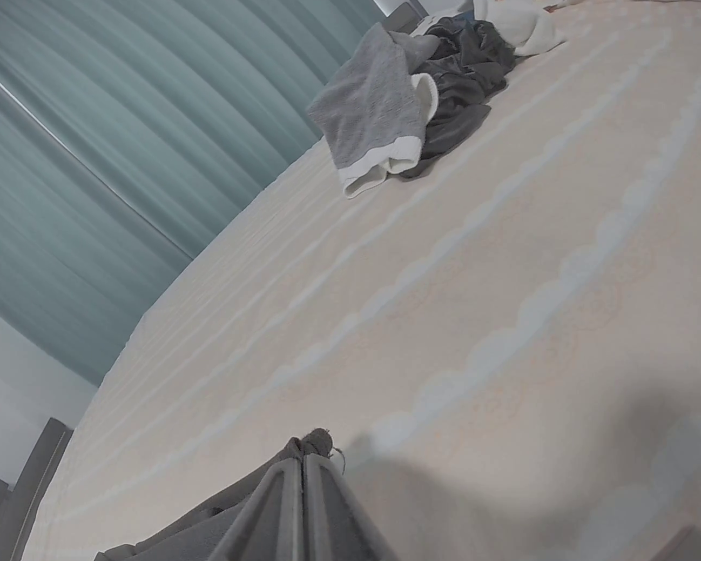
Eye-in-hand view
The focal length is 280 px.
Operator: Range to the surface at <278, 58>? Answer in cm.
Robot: 118 cm
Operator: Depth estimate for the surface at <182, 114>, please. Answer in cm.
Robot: 116 cm
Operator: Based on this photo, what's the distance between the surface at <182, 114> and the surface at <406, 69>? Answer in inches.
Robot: 56 in
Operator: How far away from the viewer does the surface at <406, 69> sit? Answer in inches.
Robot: 10 in
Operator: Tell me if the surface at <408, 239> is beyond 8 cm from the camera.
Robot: yep
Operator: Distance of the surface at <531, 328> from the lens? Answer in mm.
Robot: 107 mm
